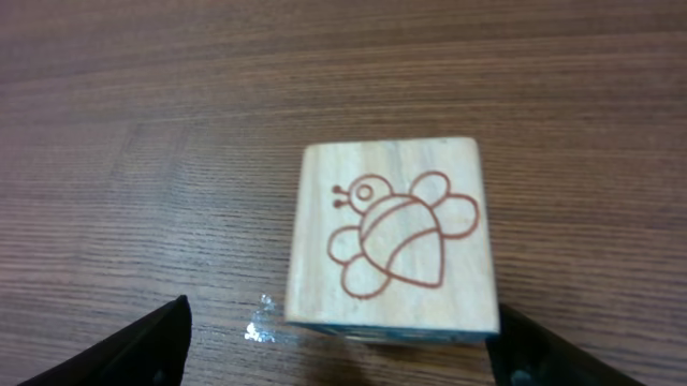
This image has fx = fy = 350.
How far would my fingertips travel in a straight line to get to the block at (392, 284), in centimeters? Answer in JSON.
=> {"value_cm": 4.7}
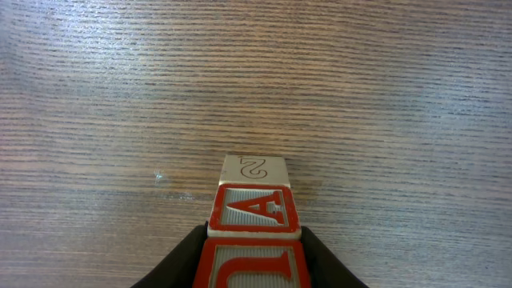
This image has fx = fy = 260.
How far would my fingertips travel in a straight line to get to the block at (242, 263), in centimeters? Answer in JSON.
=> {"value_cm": 2.2}
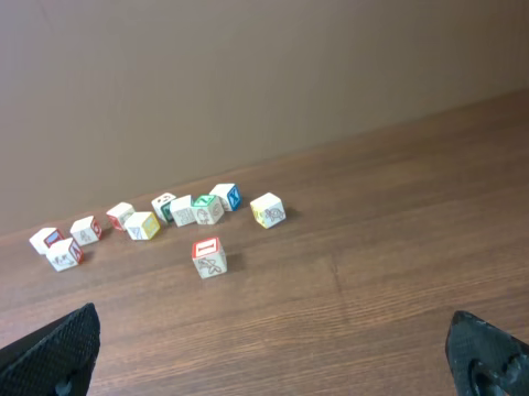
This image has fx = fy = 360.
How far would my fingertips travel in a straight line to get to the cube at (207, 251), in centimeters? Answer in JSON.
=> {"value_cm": 30.4}
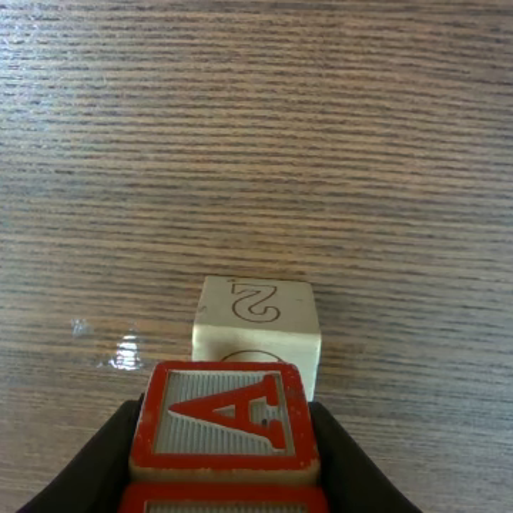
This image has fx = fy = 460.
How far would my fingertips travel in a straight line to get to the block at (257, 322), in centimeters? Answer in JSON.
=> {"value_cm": 2.6}
